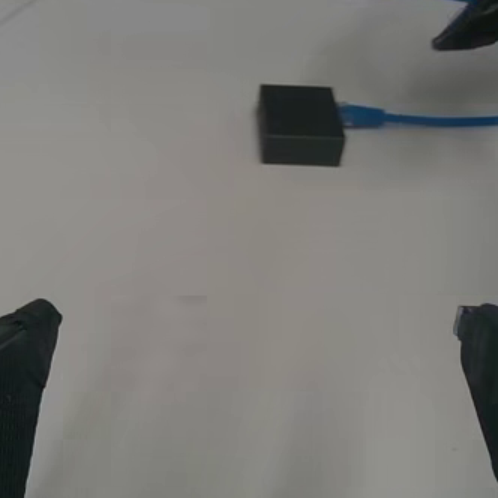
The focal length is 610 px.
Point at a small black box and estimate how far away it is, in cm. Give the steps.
Pixel: (299, 117)
Opposite edges: (258, 123), (342, 127)
Size in the image = √((342 − 258)² + (127 − 123)²) = 84 px
Actual size ≈ 4.4 cm
Distance = focal length × actual size ÷ size in the image = 610 × 4.4 ÷ 84 = 32.0 cm
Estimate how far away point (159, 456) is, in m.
0.197
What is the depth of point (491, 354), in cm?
9.1
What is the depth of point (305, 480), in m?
0.198
